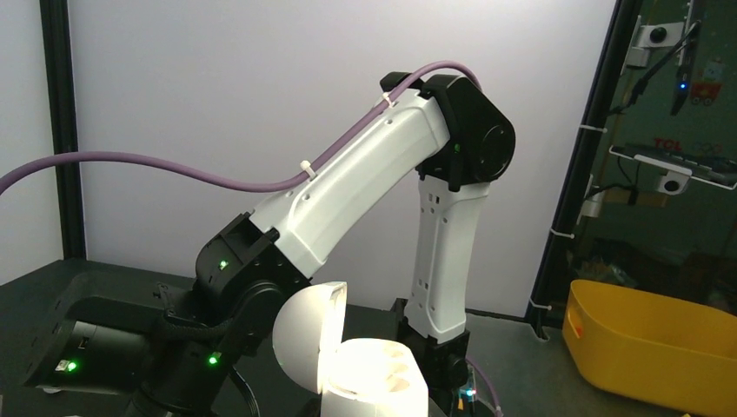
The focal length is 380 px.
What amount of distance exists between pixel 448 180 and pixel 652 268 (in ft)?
9.23

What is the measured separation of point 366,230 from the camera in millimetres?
790

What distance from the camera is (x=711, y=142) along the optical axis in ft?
7.60

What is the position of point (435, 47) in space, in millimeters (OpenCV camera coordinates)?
(117, -299, 686)

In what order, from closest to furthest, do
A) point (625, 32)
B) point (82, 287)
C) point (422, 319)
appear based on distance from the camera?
point (82, 287), point (422, 319), point (625, 32)

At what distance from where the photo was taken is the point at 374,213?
0.78 m

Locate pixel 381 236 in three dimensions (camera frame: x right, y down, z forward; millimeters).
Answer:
(21, 52, 791)

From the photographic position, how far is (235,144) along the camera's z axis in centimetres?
75.8

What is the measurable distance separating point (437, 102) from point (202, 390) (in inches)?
11.25

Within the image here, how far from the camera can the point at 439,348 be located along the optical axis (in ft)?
1.45

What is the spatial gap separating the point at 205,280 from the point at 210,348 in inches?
1.90

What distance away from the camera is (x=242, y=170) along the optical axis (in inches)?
30.36

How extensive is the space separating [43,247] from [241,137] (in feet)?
1.55

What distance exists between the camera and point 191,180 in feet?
2.57

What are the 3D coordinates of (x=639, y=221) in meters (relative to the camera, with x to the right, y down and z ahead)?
(1.660, 0.064, 2.324)

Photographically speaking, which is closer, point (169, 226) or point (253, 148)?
point (253, 148)

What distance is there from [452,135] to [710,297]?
339.4 centimetres

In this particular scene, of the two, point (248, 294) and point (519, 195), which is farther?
point (519, 195)

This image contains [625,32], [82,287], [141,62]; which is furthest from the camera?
[141,62]

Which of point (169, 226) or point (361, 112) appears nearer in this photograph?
point (361, 112)

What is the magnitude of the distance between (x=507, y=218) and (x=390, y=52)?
1.297ft

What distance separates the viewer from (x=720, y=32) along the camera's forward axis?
213.4cm

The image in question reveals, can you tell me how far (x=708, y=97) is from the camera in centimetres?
224.6
